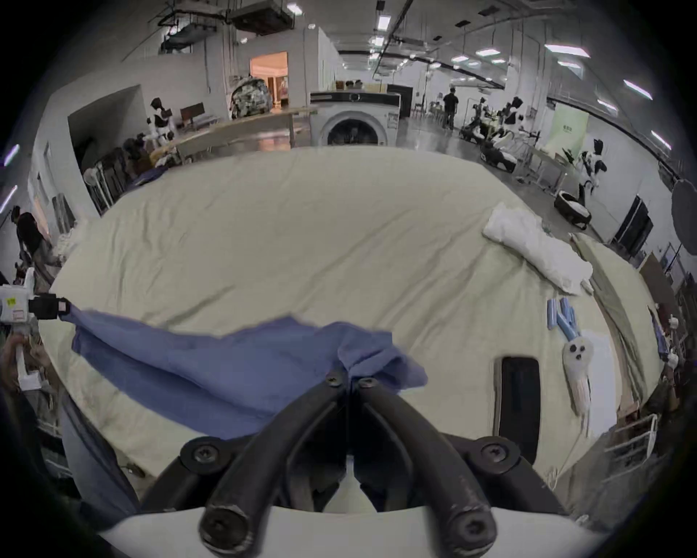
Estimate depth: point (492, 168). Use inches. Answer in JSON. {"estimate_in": 113.3}
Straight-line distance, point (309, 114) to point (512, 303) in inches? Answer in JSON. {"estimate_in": 58.4}
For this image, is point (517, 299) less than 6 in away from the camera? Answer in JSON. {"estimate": false}
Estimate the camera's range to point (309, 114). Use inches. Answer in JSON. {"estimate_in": 42.3}
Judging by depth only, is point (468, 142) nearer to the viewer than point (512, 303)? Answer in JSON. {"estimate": false}
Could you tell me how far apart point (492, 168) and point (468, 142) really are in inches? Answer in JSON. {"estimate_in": 101.9}
